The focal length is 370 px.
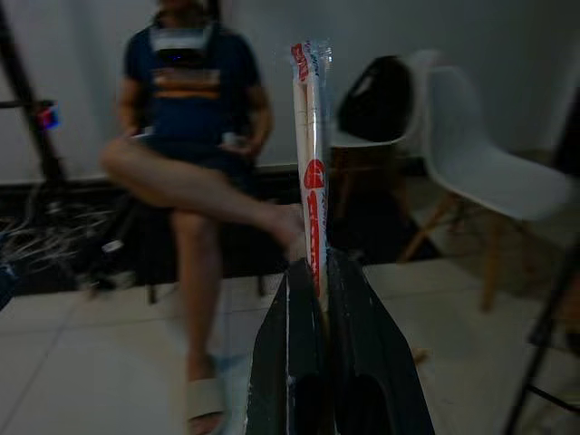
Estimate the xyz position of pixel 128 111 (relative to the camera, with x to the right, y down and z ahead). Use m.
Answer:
(-0.528, -0.329, 1.201)

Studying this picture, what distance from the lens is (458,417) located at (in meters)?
0.93

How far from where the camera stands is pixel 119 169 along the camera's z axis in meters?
0.86

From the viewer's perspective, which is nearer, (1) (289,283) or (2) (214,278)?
(1) (289,283)

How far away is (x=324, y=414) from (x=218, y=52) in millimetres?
1196

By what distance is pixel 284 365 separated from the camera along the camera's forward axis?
2.68 inches

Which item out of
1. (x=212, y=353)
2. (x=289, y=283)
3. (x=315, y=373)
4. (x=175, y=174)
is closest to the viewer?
(x=315, y=373)

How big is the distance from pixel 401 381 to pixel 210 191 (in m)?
0.84

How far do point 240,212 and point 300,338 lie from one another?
0.82 m

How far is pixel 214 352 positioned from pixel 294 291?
43.29 inches

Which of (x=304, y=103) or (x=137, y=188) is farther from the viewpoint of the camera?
(x=137, y=188)

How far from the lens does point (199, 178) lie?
34.70 inches

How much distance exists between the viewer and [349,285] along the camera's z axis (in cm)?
8.4

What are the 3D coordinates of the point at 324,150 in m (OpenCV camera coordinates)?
(0.011, -0.019, 0.112)

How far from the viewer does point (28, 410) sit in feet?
3.15

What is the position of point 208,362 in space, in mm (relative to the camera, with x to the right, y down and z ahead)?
(-222, 409, 1004)

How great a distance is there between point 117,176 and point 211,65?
1.532ft

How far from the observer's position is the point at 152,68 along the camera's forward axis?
3.606ft

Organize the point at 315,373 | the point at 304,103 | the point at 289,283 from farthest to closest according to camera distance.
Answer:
1. the point at 304,103
2. the point at 289,283
3. the point at 315,373

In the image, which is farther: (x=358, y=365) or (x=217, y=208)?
(x=217, y=208)

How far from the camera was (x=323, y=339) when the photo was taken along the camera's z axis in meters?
0.08

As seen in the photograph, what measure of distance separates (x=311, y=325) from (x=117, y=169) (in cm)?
89.8

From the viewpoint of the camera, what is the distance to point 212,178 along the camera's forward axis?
0.89 meters
